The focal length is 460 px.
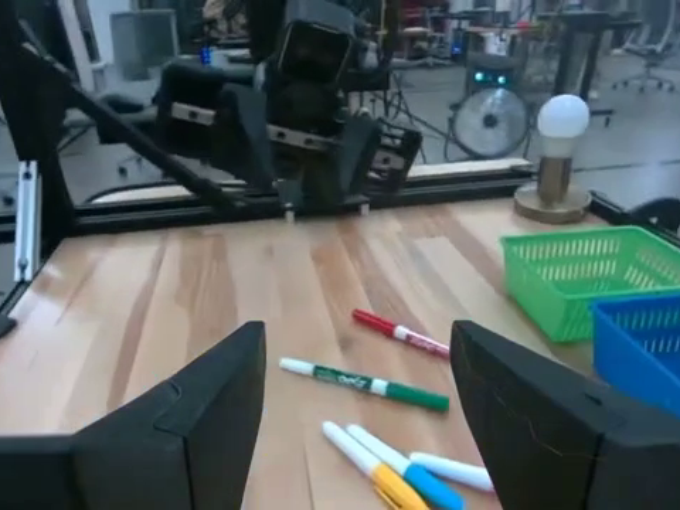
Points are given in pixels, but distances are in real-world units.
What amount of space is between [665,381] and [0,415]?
463mm

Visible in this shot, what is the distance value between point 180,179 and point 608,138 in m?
4.260

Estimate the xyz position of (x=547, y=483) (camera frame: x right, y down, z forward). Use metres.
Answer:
(0.031, 0.035, 0.071)

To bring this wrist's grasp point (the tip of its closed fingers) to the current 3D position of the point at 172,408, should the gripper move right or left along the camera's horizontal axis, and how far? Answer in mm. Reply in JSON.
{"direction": "left", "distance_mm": 29}

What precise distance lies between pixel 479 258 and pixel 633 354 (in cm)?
23.6

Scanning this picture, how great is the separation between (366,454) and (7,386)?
0.966ft

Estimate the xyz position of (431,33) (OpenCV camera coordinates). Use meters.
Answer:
(0.868, -2.124, 4.449)

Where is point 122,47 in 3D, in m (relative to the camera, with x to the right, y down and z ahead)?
(-1.529, -1.457, 3.135)

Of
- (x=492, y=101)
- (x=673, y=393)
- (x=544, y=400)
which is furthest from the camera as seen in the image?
(x=492, y=101)

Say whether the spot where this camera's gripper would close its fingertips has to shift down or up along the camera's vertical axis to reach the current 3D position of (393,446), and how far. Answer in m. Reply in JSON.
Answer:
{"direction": "down", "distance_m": 0.111}

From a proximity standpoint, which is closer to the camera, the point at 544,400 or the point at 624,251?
the point at 544,400

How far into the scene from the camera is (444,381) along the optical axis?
0.367 meters

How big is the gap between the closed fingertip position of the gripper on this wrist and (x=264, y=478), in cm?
22.4

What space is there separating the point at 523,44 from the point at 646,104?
4.723ft

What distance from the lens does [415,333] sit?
40.5 centimetres

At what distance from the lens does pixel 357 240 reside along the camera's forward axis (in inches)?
23.17

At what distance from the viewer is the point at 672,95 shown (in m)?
4.639

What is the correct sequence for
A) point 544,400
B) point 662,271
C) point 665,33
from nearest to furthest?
1. point 544,400
2. point 662,271
3. point 665,33

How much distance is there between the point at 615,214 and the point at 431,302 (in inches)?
12.67

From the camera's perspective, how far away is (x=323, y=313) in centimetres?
44.7

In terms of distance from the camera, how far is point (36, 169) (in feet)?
1.760

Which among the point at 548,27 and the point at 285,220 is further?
the point at 548,27

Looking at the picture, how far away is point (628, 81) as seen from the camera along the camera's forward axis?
471.4 cm

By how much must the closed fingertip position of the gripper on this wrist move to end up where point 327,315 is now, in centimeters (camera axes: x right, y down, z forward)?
(-1.7, 3.9, 33.6)

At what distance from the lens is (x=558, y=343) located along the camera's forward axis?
408 mm

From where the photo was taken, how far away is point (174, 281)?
19.72 inches

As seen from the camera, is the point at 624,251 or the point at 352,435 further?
the point at 624,251
